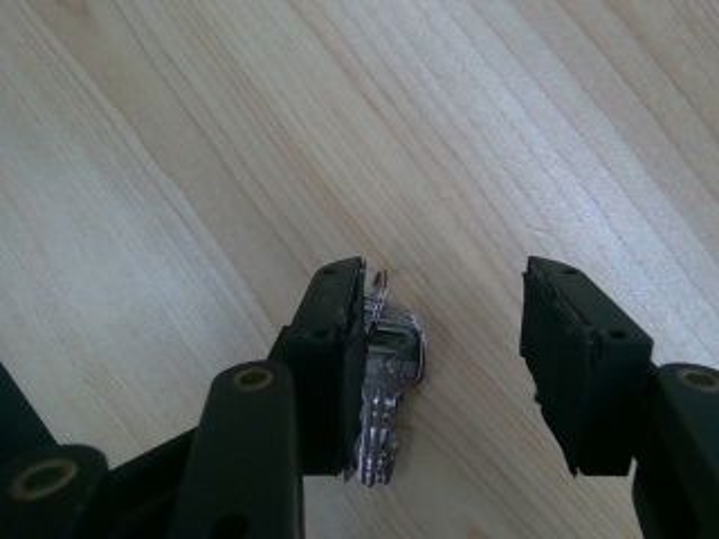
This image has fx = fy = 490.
Prompt: In terms of distance to the camera, which is greater: the point located at (387, 389) or the spot at pixel (135, 299)?
Response: The spot at pixel (135, 299)

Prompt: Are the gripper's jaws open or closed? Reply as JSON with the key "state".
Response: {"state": "open"}

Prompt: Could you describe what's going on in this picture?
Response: A black two-fingered gripper reaches over a pale wooden surface with visible grain. A small bunch of silvery metal keys lies beside the inner face of the left finger, and the space next to the right finger is empty.

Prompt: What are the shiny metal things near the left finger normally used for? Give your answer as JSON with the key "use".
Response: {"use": "opening and closing locks"}

Prompt: Find the distance between the spot at pixel (690, 245) and the camera.
Response: About 5.4 inches

Prompt: Say which is nearer to the lens: the spot at pixel (621, 457) or the spot at pixel (585, 104).
Response: The spot at pixel (621, 457)

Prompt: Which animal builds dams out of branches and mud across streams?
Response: The beaver

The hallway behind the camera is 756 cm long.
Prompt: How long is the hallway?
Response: 756 cm

